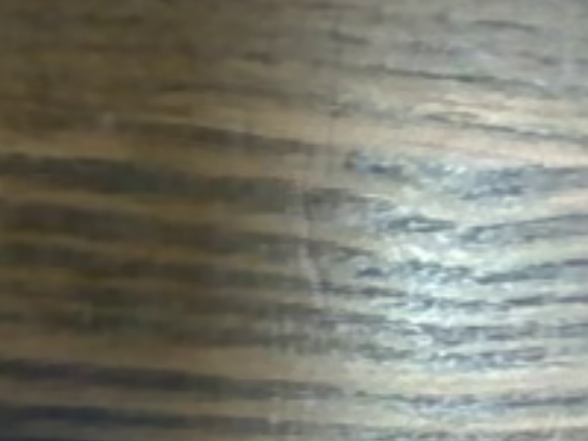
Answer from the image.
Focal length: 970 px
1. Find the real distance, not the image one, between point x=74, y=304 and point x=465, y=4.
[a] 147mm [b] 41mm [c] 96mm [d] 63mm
[b]
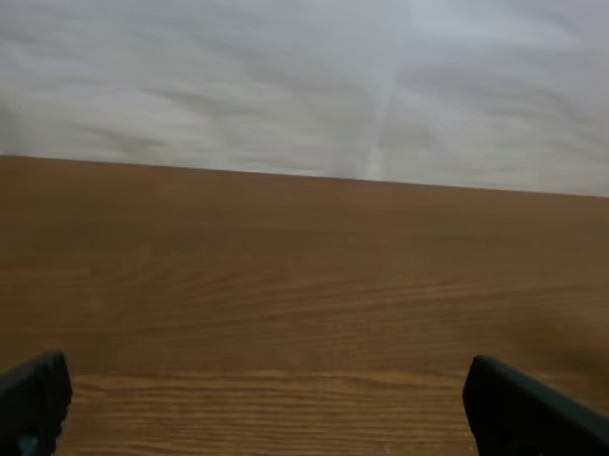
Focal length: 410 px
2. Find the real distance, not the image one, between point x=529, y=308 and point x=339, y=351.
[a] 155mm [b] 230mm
[b]
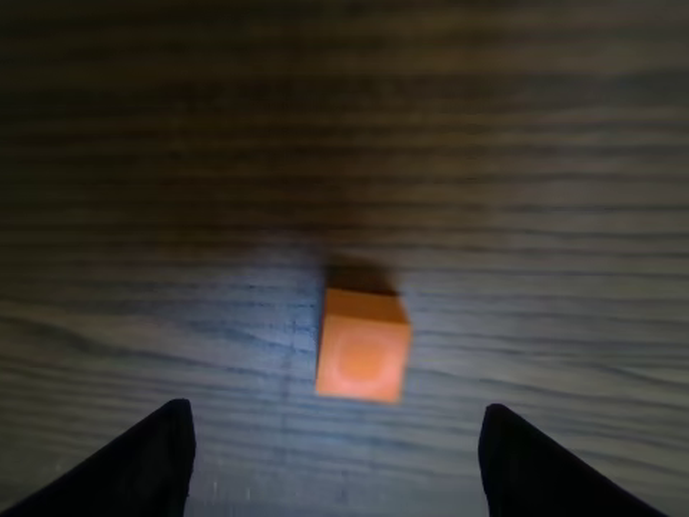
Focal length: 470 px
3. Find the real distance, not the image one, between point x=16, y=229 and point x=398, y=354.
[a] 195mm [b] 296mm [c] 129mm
[c]
